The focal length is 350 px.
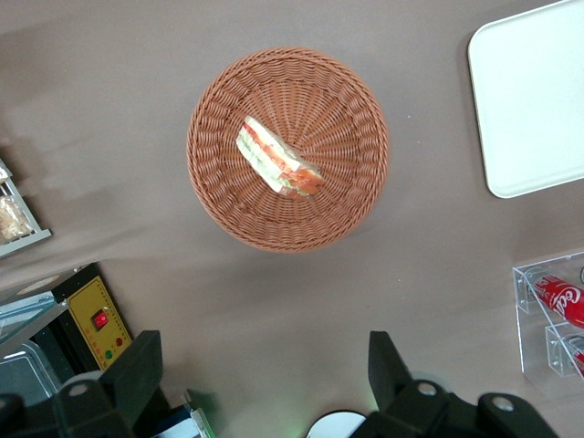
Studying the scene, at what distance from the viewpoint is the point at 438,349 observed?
66.0 centimetres

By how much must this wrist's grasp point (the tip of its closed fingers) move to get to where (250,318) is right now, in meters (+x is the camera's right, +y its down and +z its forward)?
(-0.068, 0.121, 0.482)

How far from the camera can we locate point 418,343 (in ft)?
2.154

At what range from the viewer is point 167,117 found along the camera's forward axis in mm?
554

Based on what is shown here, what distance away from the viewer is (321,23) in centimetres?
51.8

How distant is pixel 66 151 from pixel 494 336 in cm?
81.2

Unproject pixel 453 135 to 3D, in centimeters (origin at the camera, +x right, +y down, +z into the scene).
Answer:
(25.2, -14.0, 55.8)

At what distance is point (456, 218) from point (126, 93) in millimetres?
569

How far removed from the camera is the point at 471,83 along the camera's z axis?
53.7 centimetres

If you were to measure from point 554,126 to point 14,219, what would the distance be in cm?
86.8

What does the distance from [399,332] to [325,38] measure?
1.686 ft

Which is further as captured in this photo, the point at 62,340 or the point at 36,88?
the point at 36,88

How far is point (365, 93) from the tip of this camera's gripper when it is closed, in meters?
0.419

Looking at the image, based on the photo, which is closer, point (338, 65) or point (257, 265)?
point (338, 65)

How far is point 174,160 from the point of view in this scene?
0.571 meters

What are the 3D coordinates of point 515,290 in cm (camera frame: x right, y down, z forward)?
(39.3, 11.9, 62.7)

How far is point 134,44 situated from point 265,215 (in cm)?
32.4

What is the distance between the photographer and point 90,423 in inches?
3.34

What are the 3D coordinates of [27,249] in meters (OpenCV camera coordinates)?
(-0.465, 0.045, 0.612)

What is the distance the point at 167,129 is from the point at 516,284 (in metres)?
0.651

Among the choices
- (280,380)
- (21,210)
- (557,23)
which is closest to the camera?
(557,23)

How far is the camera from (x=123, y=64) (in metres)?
0.534

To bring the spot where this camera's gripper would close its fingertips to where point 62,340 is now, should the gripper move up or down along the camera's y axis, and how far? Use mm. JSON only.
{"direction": "down", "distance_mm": 116}

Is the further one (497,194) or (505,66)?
(497,194)

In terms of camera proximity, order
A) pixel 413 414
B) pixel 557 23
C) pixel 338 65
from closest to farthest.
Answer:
pixel 413 414 → pixel 338 65 → pixel 557 23

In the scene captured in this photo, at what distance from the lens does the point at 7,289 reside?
0.626 m

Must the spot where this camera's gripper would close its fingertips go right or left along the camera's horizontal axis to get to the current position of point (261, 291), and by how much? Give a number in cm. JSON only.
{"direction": "left", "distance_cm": 4.7}
